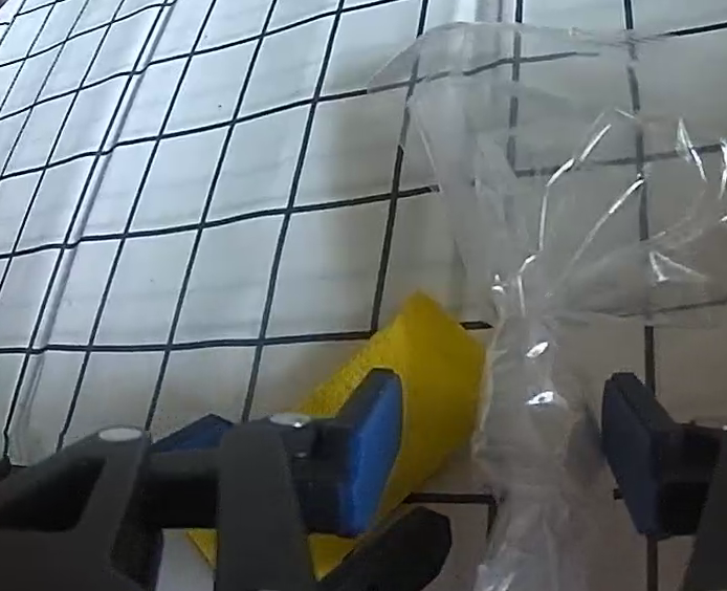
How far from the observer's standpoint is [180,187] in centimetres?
29.5

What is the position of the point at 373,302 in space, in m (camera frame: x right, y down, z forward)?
(0.003, 0.002, 0.228)

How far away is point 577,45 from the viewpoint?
0.781 ft

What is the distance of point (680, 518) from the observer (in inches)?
3.68

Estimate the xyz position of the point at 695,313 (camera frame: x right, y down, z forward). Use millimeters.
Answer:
(81, 6, 180)

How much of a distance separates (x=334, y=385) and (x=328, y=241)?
56 millimetres

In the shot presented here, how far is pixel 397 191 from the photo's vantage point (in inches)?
9.58

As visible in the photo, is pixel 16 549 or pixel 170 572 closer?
pixel 16 549

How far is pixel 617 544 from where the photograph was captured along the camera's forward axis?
0.161m

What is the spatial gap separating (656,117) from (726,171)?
0.029m

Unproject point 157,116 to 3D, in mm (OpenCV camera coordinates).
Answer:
(-91, -74, 325)

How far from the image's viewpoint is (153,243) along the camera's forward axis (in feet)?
0.938

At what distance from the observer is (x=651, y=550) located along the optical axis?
155 mm

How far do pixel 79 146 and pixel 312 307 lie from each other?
17.5cm

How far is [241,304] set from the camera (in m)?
0.251

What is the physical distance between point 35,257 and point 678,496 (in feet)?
0.966

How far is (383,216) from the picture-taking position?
0.241 m

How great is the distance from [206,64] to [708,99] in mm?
214

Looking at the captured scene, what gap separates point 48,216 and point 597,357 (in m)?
0.249
